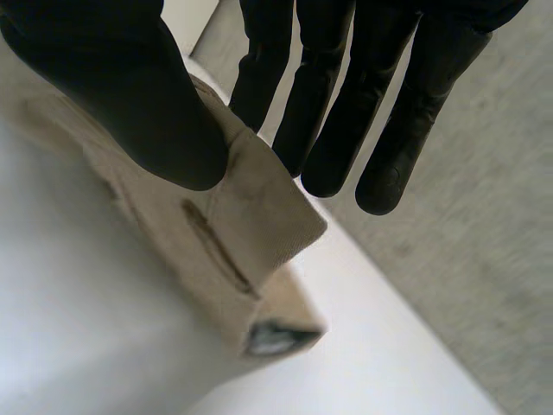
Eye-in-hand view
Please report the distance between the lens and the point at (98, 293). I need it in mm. 302 millimeters
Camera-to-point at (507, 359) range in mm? 589 millimeters
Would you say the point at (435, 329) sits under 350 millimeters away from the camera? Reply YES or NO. NO
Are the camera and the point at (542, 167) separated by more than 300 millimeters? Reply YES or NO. YES
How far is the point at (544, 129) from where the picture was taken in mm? 544 millimeters
